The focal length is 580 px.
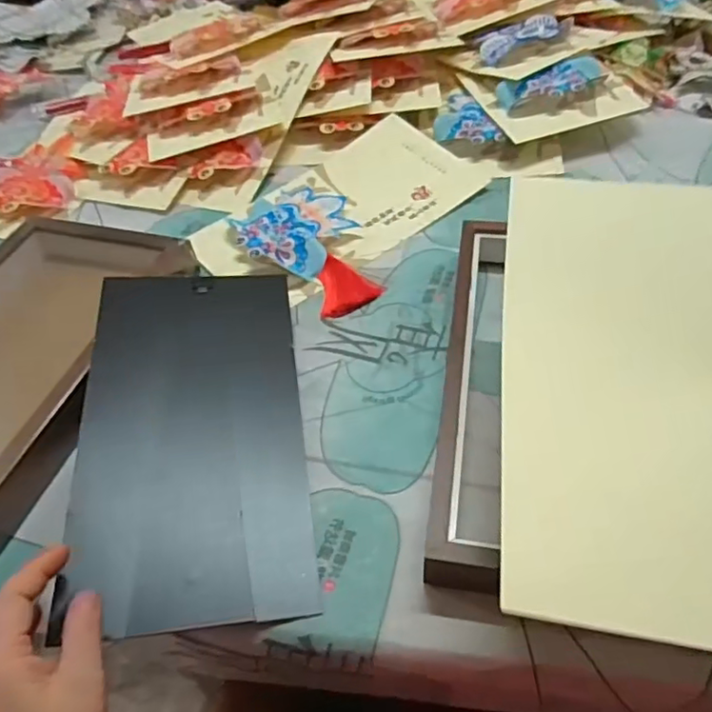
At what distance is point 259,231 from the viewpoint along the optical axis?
63.1 cm

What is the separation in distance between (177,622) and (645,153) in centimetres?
72.6

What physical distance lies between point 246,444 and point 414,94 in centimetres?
55.7

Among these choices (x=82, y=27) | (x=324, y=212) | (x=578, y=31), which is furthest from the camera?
(x=82, y=27)

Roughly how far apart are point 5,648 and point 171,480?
0.15 metres

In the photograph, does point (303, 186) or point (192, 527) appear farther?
point (303, 186)

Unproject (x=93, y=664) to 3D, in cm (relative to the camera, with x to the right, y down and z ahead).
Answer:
(-14.2, 16.8, 31.7)

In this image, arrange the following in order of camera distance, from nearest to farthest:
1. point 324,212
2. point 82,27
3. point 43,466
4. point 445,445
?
point 445,445
point 43,466
point 324,212
point 82,27

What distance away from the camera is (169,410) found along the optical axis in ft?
1.57

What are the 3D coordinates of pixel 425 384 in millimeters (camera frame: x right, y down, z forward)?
(61, 24, 509)

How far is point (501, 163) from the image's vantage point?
0.73 metres

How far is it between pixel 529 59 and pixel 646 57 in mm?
180

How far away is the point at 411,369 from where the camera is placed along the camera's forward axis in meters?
0.52

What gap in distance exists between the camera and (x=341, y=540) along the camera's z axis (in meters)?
0.42

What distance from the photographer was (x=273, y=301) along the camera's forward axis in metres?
0.56

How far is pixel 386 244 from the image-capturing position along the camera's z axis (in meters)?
0.64

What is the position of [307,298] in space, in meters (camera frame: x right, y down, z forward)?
(-0.049, -0.058, 0.591)

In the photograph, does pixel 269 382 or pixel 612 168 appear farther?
pixel 612 168

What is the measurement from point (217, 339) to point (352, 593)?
253mm

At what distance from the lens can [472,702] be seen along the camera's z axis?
38.6 cm

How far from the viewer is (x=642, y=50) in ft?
2.69

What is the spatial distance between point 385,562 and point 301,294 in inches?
11.25
